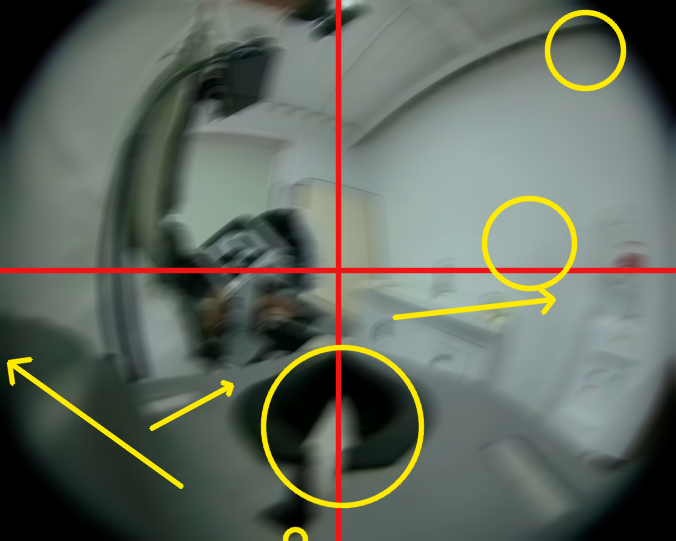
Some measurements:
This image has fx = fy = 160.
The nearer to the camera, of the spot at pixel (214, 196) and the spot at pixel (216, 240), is the spot at pixel (216, 240).
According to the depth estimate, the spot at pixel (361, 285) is forty-eight inches from the camera.
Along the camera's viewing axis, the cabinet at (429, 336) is twenty-eight inches out.
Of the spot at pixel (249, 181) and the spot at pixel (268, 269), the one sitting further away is the spot at pixel (249, 181).
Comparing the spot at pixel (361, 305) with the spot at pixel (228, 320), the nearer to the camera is the spot at pixel (228, 320).
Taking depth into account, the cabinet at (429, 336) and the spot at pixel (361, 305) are twenty-four inches apart.
